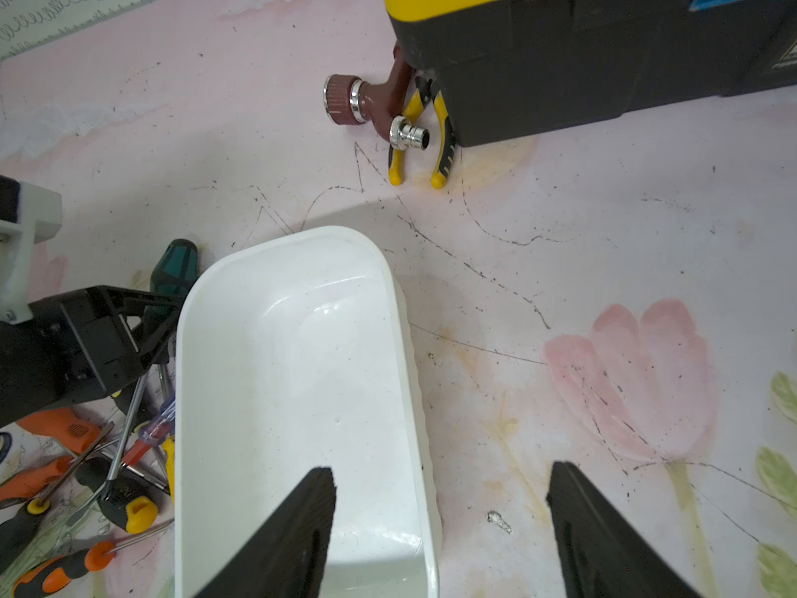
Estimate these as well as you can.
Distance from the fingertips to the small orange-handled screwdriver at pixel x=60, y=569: 15.8 inches.
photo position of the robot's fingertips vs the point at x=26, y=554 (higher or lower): Higher.
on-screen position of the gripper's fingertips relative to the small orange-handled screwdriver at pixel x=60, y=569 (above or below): Above.
